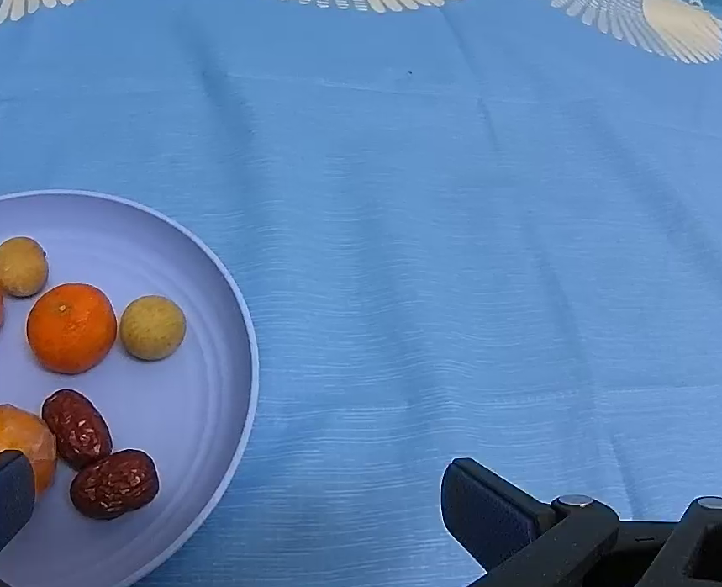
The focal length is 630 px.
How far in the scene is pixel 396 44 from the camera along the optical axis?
1.416ft

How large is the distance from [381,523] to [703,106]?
450 mm

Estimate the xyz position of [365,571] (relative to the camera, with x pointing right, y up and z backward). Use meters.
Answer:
(0.004, -0.100, -0.212)

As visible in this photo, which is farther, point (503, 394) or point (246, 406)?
point (503, 394)

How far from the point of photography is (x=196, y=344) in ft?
0.833

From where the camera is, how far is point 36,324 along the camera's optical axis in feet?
0.749

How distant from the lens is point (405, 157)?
353 millimetres

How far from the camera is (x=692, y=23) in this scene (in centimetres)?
57.0

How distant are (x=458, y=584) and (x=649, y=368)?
147 mm

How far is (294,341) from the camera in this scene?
0.877 ft

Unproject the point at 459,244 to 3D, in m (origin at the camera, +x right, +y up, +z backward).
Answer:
(0.051, 0.025, -0.318)

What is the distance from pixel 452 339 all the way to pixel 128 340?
14.1cm

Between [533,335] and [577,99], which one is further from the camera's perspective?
[577,99]

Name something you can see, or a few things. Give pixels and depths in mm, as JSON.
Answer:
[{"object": "pale lilac plate", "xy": [218, 354], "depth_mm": 250}]

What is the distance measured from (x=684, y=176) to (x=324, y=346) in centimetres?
29.6

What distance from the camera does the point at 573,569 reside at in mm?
75

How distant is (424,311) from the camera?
0.943ft

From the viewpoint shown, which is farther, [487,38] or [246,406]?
[487,38]
